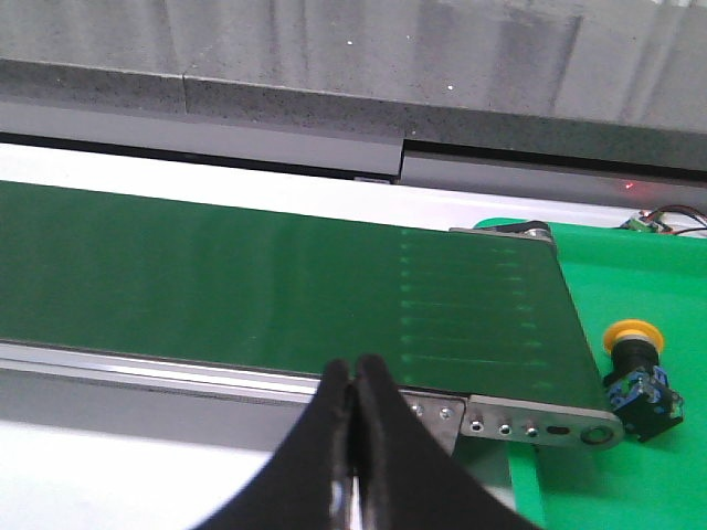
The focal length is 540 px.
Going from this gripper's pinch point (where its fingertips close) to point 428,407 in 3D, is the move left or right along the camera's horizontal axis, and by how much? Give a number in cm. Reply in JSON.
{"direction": "right", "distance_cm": 3.8}

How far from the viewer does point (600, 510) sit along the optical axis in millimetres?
312

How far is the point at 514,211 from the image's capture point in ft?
1.871

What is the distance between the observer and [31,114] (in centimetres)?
57.6

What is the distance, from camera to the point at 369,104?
534 mm

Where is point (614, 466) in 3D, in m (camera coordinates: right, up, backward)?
(0.162, -0.131, -0.336)

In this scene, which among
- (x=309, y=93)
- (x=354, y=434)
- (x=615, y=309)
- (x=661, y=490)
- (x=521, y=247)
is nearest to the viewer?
(x=354, y=434)

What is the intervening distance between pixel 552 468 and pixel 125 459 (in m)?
0.254

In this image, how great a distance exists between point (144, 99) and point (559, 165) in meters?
0.434

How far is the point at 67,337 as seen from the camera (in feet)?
0.970

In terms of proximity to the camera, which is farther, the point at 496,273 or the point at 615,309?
the point at 615,309

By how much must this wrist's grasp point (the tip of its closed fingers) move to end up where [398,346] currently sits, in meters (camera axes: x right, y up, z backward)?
(0.024, -0.021, -0.193)

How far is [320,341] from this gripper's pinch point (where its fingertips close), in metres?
0.192

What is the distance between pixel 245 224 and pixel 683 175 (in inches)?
18.36

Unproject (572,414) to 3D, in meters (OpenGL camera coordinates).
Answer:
(0.114, -0.083, -0.279)

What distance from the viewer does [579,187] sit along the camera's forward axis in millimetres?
588

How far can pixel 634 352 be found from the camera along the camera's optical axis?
36.8 centimetres

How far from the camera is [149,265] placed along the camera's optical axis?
34.8 cm

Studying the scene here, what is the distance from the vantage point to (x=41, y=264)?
13.44 inches

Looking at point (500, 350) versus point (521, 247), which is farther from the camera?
point (521, 247)

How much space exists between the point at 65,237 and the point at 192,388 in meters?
0.149

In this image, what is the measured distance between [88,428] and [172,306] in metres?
0.094

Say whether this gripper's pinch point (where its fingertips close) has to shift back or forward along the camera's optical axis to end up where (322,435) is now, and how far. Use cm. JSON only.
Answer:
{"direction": "back", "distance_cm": 3.4}

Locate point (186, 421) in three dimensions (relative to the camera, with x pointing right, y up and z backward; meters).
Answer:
(-0.100, -0.103, -0.334)

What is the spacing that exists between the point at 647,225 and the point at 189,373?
461mm

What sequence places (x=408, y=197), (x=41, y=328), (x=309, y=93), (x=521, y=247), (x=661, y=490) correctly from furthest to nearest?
(x=408, y=197) → (x=309, y=93) → (x=521, y=247) → (x=661, y=490) → (x=41, y=328)

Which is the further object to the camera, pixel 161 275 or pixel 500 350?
pixel 161 275
